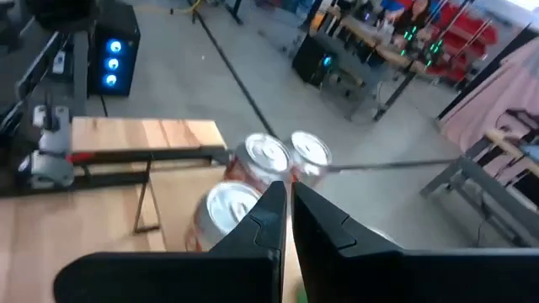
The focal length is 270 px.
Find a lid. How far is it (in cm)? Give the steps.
Location: (266, 148)
Opposite edges: (245, 141), (289, 163)
Apparent size = √((289 − 245)² + (163 − 141)²) = 49 px
Physical size ≈ 5.3 cm
Distance from the camera = focal length × physical size ÷ apparent size = 270 × 5.3 ÷ 49 = 29.2 cm
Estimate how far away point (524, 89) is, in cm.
338.1
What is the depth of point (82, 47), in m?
1.22
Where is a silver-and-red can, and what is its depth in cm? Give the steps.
Location: (307, 147)
Opposite edges: (289, 151), (327, 167)
Apparent size = √((327 − 289)² + (167 − 151)²) = 41 px
Physical size ≈ 4.9 cm
Distance from the camera = focal length × physical size ÷ apparent size = 270 × 4.9 ÷ 41 = 32.3 cm
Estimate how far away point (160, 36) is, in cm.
273.6
